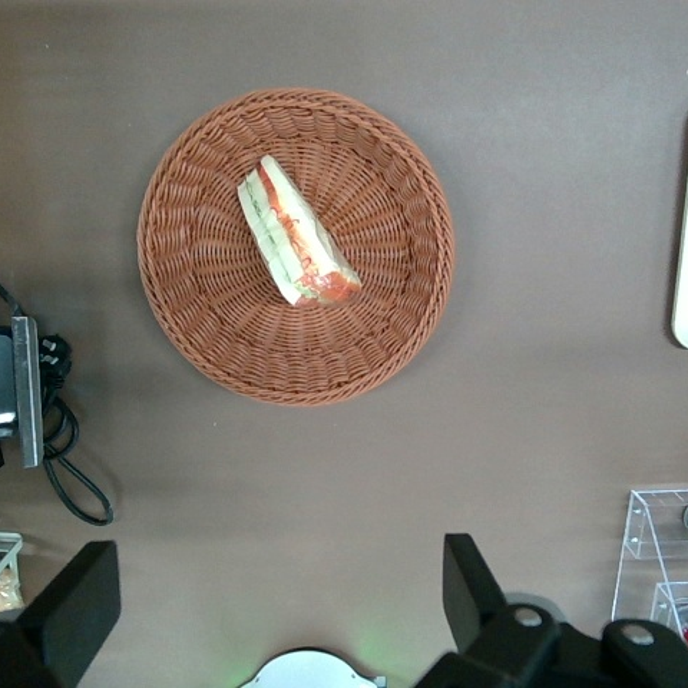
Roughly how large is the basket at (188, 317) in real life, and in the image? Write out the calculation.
Physical span ≈ 29.1 cm
Edges: (295, 89), (295, 404)
Apparent span = 404 - 89 = 315 px
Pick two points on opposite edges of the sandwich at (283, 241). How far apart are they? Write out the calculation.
Physical span ≈ 5.8 cm
Edges: (261, 257), (317, 219)
Apparent span = sqrt((317 - 261)^2 + (257 - 219)^2) = 68 px
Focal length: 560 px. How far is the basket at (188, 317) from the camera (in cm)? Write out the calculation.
Depth = focal length * physical span / apparent span = 560 * 29.1 / 315 = 51.7 cm
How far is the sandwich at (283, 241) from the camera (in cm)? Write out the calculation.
Depth = focal length * physical span / apparent span = 560 * 5.8 / 68 = 47.8 cm
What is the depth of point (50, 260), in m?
0.563
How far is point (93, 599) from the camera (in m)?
0.128
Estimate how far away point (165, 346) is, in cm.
59.4
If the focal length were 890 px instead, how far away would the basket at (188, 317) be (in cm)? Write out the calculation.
Depth = focal length * physical span / apparent span = 890 * 29.1 / 315 = 82.2 cm
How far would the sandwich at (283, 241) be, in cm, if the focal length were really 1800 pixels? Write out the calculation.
Depth = focal length * physical span / apparent span = 1800 * 5.8 / 68 = 153.5 cm
